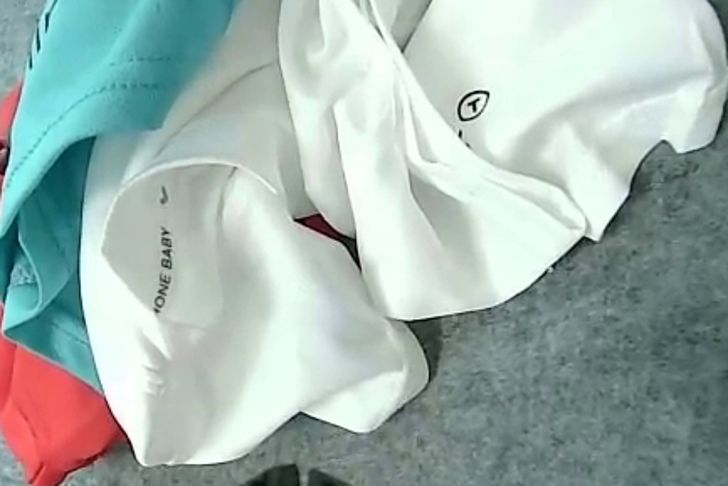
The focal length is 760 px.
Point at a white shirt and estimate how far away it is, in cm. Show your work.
Pixel: (513, 105)
Opposite edges: (298, 136), (713, 136)
Span in pixels = 713 - 298 = 415 px
Actual span ~ 12.0 cm
Depth = focal length * actual span / span in pixels = 760 * 12.0 / 415 = 22.0 cm
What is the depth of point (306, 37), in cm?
22.0
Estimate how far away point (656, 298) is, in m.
0.228
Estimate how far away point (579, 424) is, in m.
0.233
